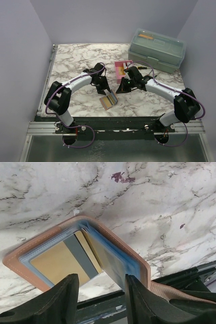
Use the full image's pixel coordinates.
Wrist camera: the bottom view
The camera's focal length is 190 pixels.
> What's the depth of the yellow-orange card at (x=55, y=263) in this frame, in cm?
19.3 centimeters
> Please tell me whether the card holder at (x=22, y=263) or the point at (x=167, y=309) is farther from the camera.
the card holder at (x=22, y=263)
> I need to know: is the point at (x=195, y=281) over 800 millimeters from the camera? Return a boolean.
false
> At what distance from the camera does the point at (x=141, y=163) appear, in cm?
16.5 centimeters
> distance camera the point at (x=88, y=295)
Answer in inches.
11.8 inches
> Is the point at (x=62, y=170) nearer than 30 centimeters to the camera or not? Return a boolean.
true
